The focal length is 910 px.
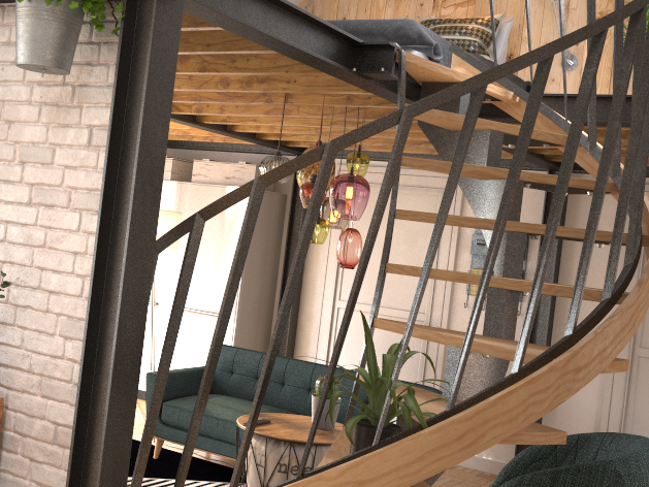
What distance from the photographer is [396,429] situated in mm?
2968

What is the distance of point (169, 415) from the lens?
20.2ft

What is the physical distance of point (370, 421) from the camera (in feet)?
9.82

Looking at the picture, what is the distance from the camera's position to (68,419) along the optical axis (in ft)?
9.79

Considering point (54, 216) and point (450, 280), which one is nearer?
point (54, 216)

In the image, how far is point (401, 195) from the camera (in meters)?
7.64

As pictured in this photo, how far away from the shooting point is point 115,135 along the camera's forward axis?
2.86 meters

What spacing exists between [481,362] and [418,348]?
13.5 feet

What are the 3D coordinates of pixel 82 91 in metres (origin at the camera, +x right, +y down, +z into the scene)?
(-0.82, -0.51, 3.04)

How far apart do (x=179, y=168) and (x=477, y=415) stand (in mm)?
5834

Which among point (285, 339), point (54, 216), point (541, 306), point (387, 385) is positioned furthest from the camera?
point (285, 339)

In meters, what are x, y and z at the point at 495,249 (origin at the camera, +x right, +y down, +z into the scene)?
(0.53, 0.02, 2.86)

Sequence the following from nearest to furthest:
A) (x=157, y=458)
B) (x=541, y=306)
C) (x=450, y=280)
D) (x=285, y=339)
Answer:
(x=450, y=280) < (x=157, y=458) < (x=541, y=306) < (x=285, y=339)

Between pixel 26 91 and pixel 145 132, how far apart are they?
0.66 m

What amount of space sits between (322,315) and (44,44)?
17.5 ft

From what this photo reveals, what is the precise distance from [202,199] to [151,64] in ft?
17.0

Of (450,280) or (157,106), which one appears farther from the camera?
(450,280)

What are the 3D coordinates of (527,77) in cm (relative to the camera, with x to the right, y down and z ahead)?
(157, -128, 714)

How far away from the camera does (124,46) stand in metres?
2.85

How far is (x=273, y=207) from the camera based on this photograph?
8.03 metres

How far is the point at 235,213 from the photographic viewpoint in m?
7.76

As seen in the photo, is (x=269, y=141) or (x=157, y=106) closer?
(x=157, y=106)

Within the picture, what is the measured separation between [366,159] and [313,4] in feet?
11.3
